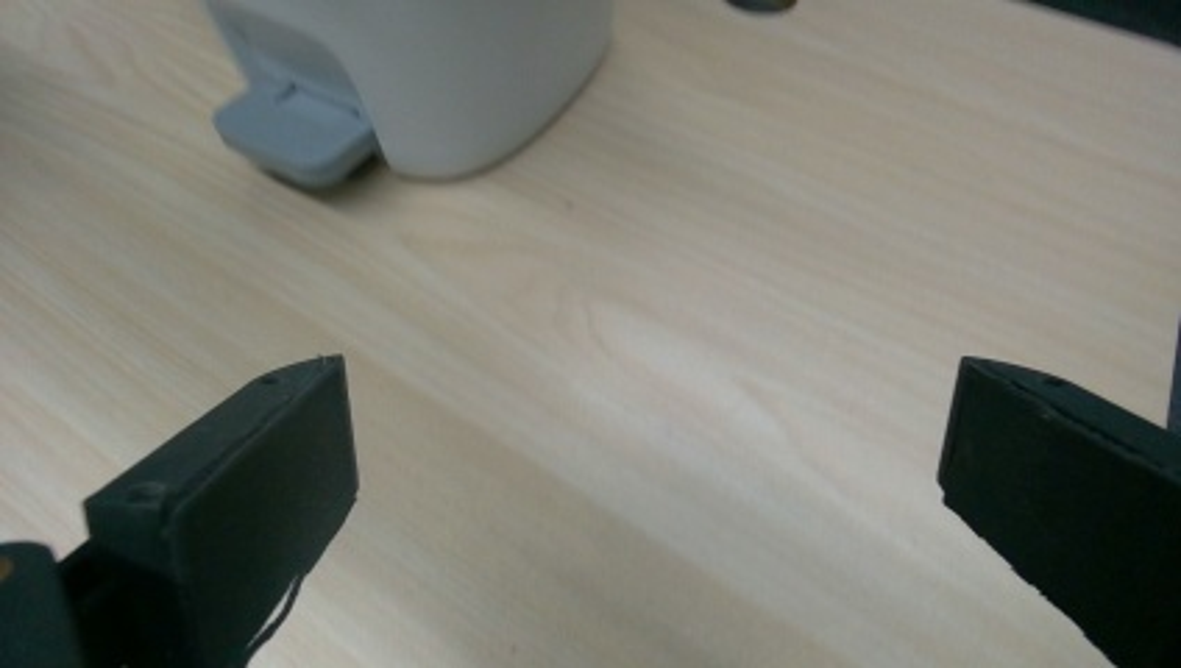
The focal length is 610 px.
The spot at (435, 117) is 3.9 cm above the table.
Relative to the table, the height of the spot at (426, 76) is 5.9 cm.
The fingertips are 11.2 cm off the table.
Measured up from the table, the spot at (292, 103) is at 2.6 cm.
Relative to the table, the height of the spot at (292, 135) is 2.9 cm.
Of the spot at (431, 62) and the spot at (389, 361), the spot at (431, 62) is higher.
